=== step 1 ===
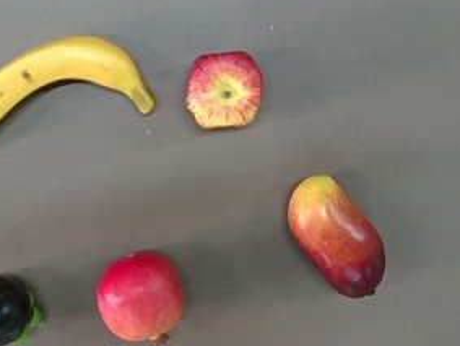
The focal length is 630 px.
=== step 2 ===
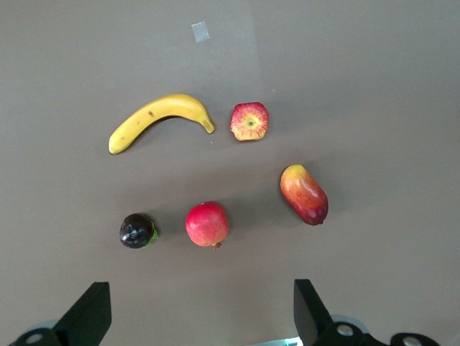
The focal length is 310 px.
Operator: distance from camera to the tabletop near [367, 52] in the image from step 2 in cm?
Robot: 54.6 cm
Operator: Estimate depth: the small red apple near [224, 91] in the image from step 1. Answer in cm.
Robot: 51.3 cm
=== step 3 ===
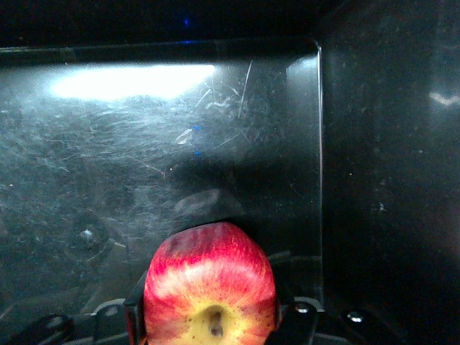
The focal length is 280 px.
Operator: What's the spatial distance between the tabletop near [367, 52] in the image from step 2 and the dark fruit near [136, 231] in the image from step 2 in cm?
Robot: 51.5 cm
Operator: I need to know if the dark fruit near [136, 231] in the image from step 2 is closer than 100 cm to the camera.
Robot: yes
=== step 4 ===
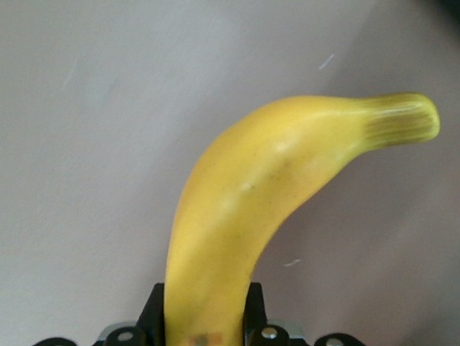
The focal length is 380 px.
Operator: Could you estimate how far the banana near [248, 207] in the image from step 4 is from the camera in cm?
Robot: 13.5 cm
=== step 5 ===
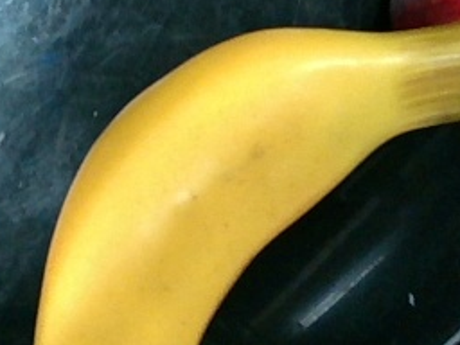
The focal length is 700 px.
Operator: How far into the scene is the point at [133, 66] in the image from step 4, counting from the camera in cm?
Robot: 25.0 cm
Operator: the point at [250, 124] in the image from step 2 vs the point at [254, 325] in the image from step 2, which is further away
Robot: the point at [254, 325] in the image from step 2
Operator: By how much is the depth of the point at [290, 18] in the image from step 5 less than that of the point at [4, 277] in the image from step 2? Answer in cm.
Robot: 39.7 cm
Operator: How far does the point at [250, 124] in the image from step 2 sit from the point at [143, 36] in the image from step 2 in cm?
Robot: 23.5 cm
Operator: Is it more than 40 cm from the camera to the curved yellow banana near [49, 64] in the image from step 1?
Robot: yes
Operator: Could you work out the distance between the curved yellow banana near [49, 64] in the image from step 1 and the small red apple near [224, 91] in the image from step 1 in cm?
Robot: 14.8 cm
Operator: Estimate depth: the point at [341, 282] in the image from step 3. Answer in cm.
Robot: 16.7 cm
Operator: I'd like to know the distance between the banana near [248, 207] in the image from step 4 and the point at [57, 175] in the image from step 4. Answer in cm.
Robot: 18.0 cm
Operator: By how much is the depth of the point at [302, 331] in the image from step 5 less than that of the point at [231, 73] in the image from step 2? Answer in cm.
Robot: 30.1 cm
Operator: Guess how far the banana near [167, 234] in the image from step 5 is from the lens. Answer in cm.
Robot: 12.7 cm
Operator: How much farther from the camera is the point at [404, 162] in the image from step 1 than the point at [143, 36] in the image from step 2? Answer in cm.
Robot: 8.4 cm
